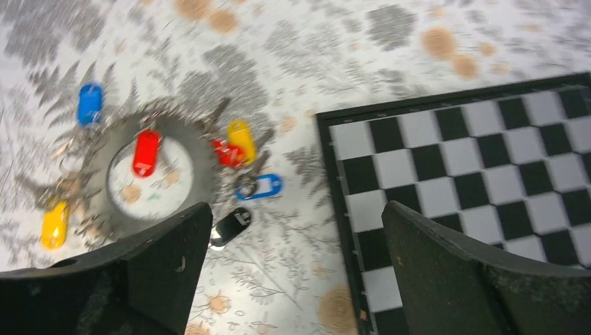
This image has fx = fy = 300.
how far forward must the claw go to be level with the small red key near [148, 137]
5.5 inches
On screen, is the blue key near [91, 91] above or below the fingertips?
above
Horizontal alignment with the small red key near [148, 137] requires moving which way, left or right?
left
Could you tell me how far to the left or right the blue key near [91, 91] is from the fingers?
left: 8.6 inches
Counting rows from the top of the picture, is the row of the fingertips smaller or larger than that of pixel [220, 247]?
smaller
